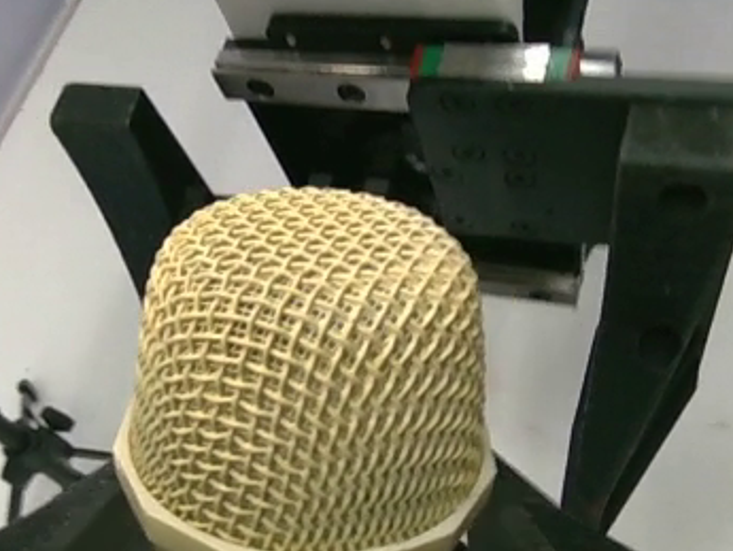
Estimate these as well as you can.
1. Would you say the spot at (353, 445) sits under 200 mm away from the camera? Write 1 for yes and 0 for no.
1
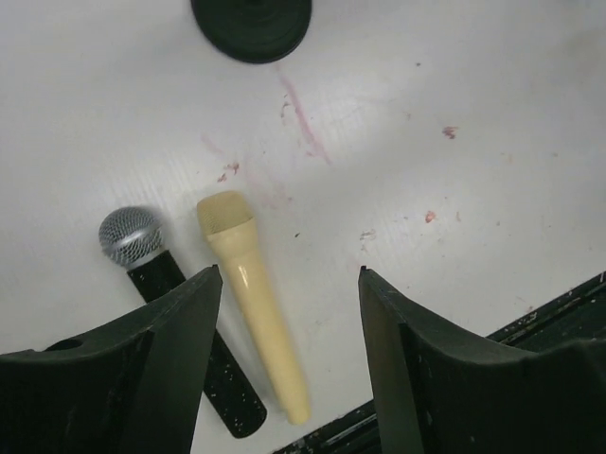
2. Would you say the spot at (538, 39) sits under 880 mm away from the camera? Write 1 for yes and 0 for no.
1
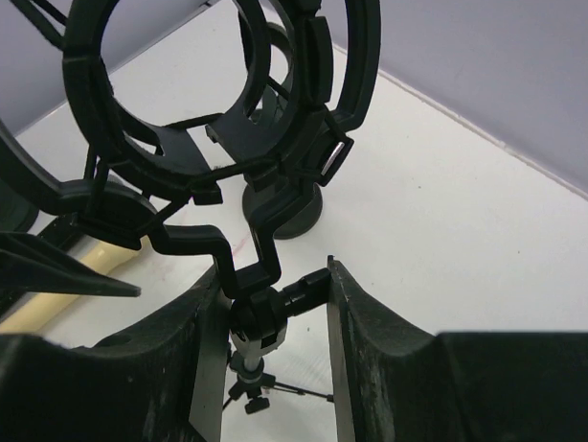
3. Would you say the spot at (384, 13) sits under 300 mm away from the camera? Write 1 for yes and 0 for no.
0
